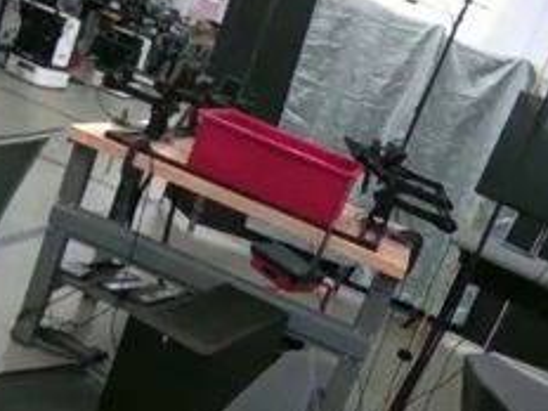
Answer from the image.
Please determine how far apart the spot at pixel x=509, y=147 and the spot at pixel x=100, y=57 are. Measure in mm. 3891 mm
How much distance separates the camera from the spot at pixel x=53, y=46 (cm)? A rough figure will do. 580 cm
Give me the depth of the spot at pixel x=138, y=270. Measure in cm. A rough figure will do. 300 cm
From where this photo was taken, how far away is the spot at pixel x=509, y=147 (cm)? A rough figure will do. 251 cm
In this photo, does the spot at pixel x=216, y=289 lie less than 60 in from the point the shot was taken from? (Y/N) N
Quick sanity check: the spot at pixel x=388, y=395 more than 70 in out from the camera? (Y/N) Y
